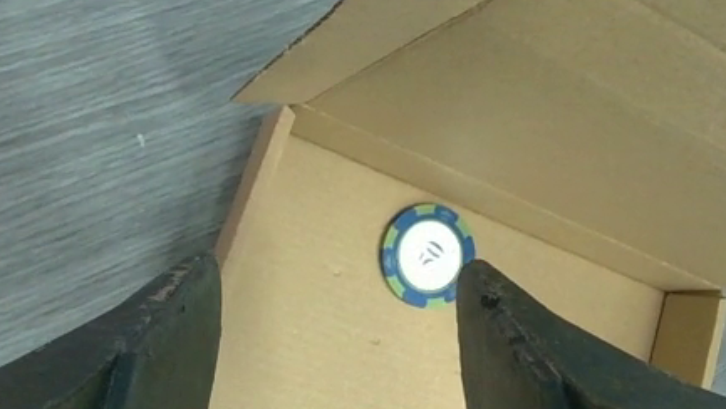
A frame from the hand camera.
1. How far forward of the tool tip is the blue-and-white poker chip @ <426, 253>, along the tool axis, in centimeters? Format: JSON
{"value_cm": 7.4}
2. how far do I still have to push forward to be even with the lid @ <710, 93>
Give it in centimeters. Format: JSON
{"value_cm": 1.8}
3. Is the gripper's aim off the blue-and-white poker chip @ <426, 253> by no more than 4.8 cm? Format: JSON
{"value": false}
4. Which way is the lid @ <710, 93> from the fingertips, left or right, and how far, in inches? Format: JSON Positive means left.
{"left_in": -2.8}
